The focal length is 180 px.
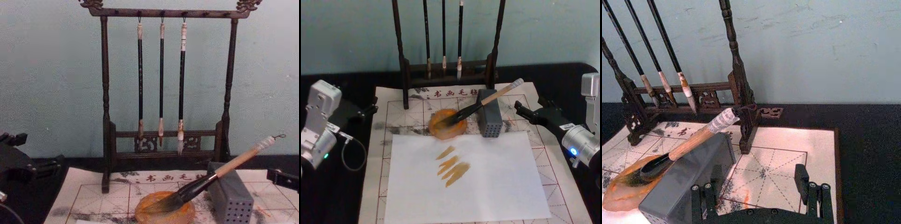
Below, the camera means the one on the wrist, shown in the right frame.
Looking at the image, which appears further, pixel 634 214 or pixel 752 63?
pixel 752 63

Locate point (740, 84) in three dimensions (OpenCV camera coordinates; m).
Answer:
(-0.015, -0.042, 0.281)

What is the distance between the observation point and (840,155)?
265 mm

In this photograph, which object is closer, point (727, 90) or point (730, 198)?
point (730, 198)

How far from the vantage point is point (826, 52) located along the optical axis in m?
0.33

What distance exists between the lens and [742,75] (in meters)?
0.28

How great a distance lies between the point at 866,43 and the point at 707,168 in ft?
1.03

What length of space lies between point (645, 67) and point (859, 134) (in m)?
0.53

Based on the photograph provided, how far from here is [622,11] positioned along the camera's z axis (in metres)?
0.42

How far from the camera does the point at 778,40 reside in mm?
343

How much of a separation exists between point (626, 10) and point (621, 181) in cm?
37.3

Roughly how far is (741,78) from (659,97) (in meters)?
0.18

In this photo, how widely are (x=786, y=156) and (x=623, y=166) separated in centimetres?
30.0

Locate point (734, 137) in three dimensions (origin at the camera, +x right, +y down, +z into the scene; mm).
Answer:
(-30, 48, 344)

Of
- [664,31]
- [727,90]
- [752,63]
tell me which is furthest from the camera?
[727,90]

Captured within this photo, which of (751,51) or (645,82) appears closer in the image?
(645,82)

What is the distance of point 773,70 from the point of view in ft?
1.25

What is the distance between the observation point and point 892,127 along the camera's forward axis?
0.29 metres

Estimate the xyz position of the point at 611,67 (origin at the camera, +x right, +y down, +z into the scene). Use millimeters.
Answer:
(-418, -133, 547)

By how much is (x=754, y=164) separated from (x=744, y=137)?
4.5cm

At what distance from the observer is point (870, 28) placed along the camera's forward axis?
0.942 ft

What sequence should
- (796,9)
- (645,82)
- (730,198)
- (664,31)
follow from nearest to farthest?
(730,198), (664,31), (796,9), (645,82)

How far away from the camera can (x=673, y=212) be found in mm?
177
